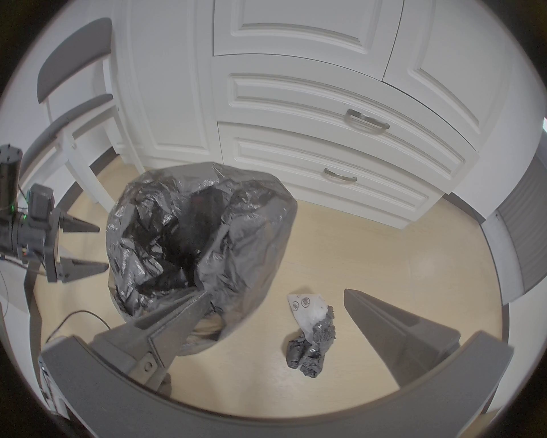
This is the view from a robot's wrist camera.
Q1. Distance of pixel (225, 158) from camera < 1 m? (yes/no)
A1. yes

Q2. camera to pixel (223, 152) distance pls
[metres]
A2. 0.47

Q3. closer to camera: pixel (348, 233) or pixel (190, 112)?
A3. pixel (190, 112)

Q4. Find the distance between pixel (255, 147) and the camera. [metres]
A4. 0.43

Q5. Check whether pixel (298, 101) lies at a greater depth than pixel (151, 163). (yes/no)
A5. no

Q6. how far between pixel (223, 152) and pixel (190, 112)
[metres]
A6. 0.17

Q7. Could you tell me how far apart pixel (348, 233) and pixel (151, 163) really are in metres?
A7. 0.97

